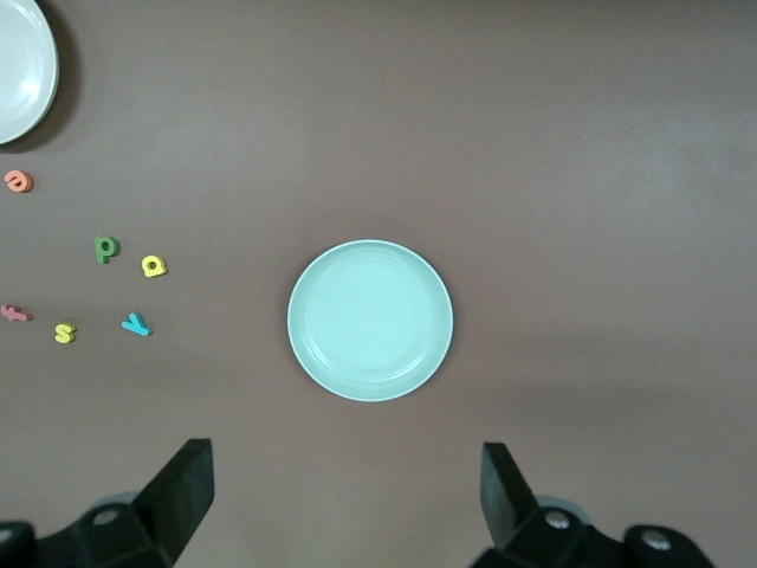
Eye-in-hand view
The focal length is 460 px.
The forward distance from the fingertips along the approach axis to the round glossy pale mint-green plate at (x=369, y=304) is 404mm.
